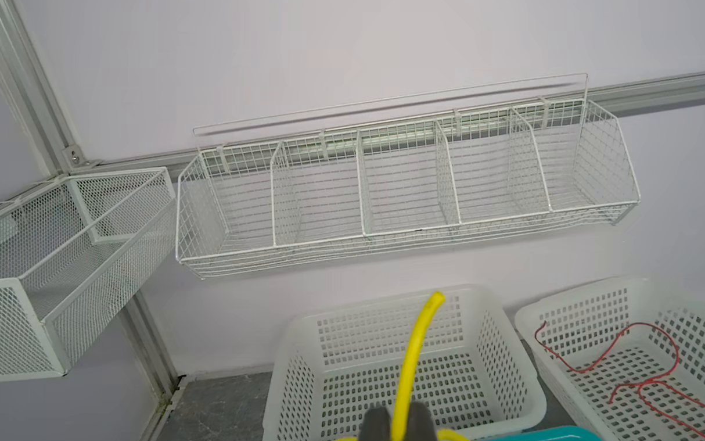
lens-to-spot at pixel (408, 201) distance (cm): 62.4
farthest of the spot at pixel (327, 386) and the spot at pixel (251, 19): spot at pixel (327, 386)
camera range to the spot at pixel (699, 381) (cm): 53.0
